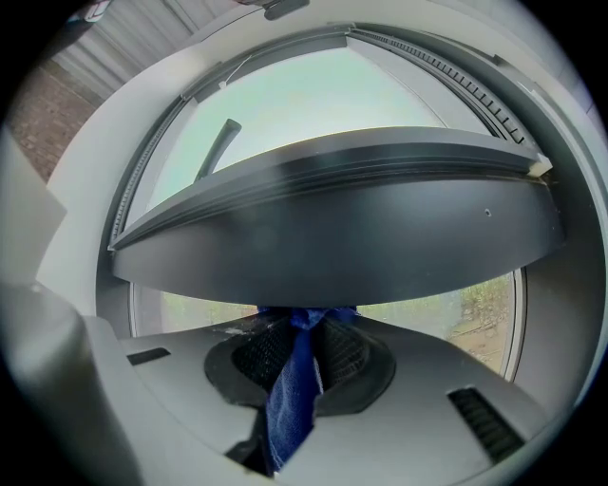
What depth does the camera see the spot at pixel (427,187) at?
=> Its depth is about 7.2 centimetres.
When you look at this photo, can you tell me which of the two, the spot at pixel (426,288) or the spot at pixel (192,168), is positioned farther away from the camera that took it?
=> The spot at pixel (192,168) is further away.
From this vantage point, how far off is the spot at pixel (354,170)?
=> The depth is 8.3 centimetres.
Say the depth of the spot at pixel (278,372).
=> Somewhere near 8.2 centimetres.
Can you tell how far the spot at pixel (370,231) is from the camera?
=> It's about 8.1 centimetres away.
